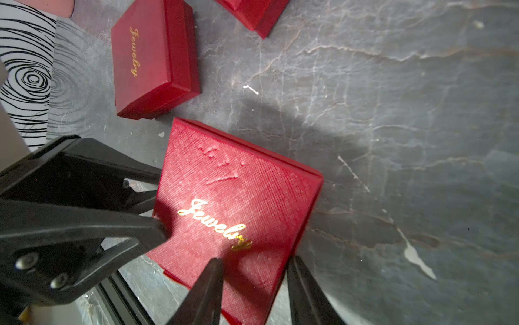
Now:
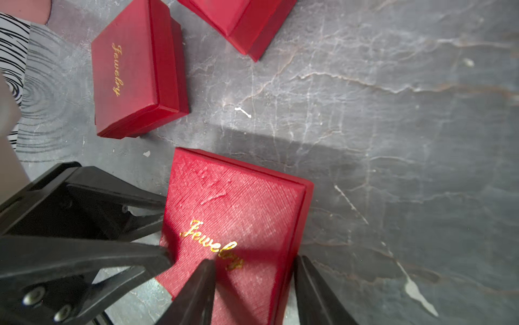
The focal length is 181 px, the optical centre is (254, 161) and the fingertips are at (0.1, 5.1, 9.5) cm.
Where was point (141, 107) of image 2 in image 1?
[156, 85]
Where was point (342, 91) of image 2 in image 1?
[347, 63]
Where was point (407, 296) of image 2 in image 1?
[406, 261]
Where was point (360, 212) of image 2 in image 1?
[362, 181]
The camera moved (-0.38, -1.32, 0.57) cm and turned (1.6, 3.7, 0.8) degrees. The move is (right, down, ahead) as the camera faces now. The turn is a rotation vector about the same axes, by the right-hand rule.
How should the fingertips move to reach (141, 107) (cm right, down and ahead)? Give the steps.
Match in image 1: (156, 85)
Lens distortion: small, but non-square pixels can throw off triangulation
Depth by eye ≈ 13.0 cm
Right of the camera ≈ -8.1 cm
Down from the camera ≈ -3.6 cm
From the fingertips = (right, down, depth) - fingertips = (-8.1, -3.6, 13.0) - (0.1, 5.1, 9.5) = (-8.2, -8.7, 3.5) cm
Would the fingertips close on that exact spot? no
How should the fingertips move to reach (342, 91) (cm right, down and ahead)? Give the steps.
Match in image 1: (347, 63)
Lens distortion: small, but non-square pixels can throw off triangulation
Depth by eye ≈ 10.3 cm
Right of the camera ≈ 5.0 cm
Down from the camera ≈ -3.7 cm
From the fingertips = (right, down, depth) - fingertips = (5.0, -3.7, 10.3) - (0.1, 5.1, 9.5) = (4.9, -8.8, 0.8) cm
Would the fingertips close on that exact spot? no
